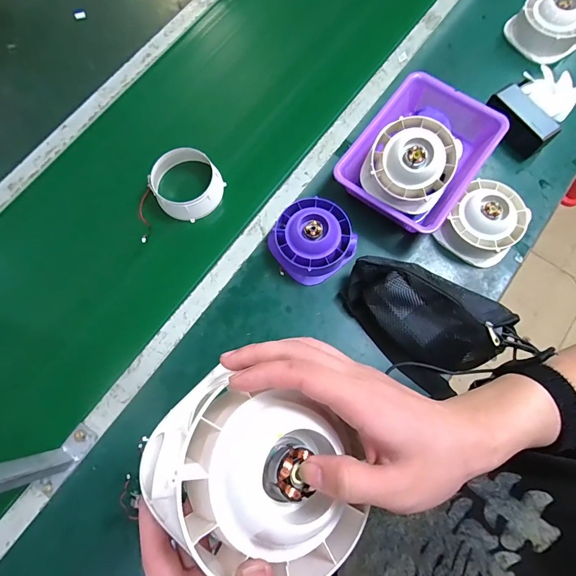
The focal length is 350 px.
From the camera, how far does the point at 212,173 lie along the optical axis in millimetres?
639

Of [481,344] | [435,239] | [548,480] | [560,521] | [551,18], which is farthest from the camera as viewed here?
[551,18]

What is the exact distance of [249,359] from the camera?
222mm

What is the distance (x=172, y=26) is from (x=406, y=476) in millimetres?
928

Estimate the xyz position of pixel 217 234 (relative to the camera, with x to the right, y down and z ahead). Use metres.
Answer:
(-0.137, -0.105, 0.688)

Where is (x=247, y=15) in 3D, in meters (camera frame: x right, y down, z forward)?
(-0.087, -0.592, 0.767)

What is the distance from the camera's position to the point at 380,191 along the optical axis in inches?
23.68

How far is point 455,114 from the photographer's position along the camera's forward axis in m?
0.647

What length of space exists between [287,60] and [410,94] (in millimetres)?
274

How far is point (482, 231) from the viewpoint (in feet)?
1.903

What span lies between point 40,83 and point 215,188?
0.456 metres

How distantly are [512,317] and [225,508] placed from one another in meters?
0.510

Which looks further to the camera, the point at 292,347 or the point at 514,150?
the point at 514,150

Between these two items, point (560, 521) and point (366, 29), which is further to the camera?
point (366, 29)

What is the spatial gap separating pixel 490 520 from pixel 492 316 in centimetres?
37.3

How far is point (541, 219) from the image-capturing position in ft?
2.072

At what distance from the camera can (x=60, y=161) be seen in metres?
0.698

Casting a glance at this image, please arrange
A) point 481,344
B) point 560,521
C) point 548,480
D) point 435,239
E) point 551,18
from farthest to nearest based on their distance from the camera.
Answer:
point 551,18, point 435,239, point 481,344, point 548,480, point 560,521

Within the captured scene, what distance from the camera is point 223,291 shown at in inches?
24.45

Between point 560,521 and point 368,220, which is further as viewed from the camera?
point 368,220

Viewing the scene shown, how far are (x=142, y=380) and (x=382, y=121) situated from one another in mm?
616

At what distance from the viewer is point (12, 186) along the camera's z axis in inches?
26.51

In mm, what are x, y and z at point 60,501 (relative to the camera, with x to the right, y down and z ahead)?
(-353, 331, 549)
